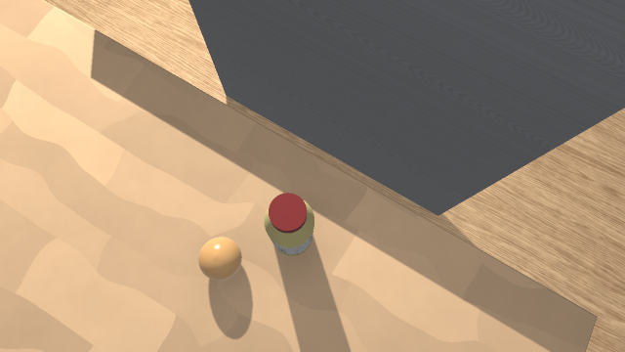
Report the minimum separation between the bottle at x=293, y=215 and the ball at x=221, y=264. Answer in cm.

3.3

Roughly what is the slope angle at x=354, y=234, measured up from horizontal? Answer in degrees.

0

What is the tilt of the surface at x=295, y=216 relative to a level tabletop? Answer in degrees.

0

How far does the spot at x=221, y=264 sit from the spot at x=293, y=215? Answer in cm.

11.3

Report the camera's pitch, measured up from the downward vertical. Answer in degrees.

18

